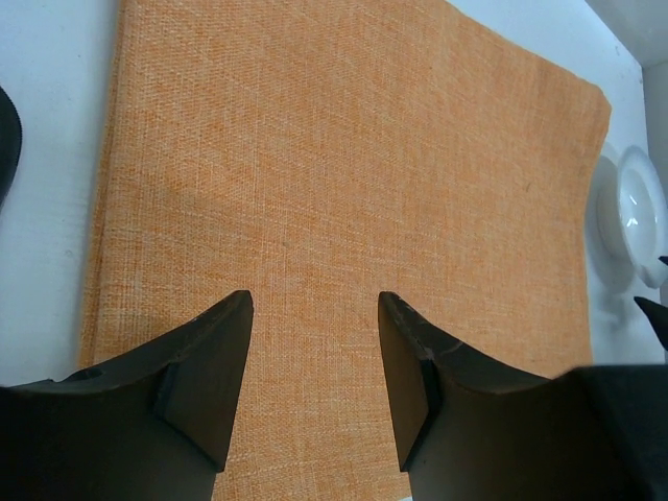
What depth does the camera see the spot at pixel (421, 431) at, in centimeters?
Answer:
8.6 cm.
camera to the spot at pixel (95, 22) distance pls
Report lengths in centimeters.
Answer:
Maybe 19.0 cm.
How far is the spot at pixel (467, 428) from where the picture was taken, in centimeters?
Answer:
5.9 cm or so.
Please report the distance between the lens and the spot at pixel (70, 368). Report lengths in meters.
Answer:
The depth is 0.169 m.
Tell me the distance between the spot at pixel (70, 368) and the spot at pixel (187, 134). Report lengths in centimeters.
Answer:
11.6 cm
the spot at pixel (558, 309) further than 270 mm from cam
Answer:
yes
